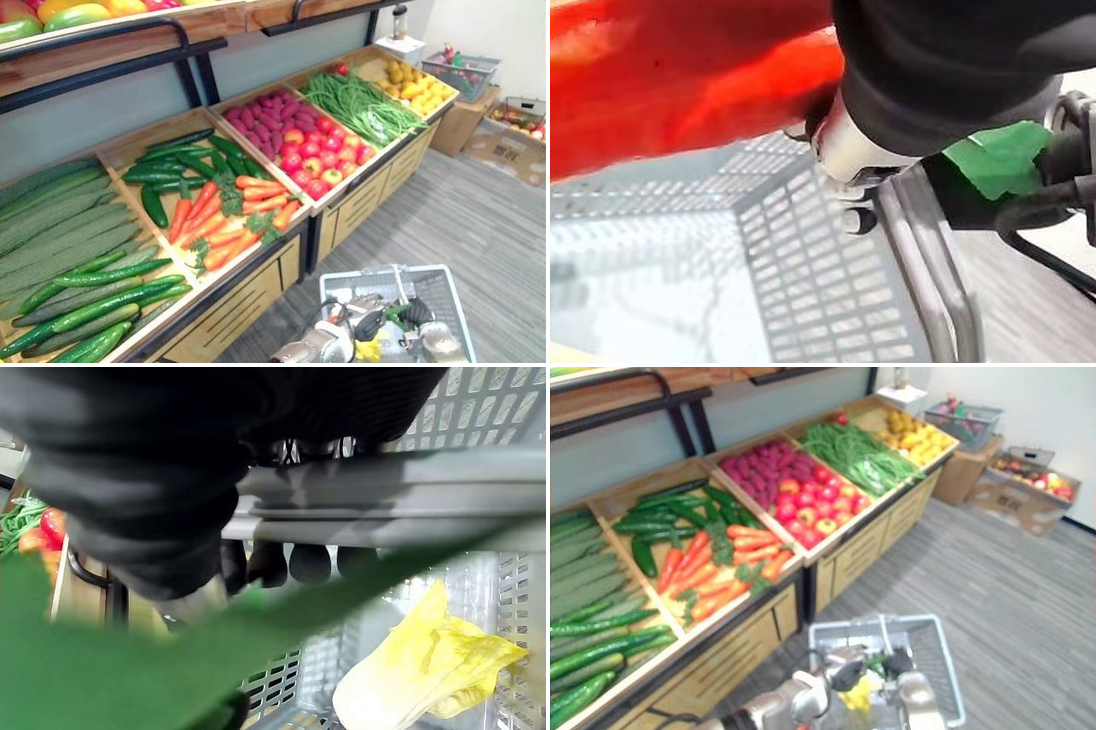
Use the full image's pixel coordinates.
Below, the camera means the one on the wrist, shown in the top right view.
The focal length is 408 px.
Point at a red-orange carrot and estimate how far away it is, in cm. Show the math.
Pixel: (584, 89)
Edges: (580, 1), (619, 160)
Span in pixels = sqrt((619 - 580)^2 + (160 - 1)^2) = 164 px
True span: about 4.2 cm
Depth = focal length * true span / span in pixels = 408 * 4.2 / 164 = 10.4 cm
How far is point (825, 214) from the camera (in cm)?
37.5
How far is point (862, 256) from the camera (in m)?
0.356
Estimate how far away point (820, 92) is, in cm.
11.7
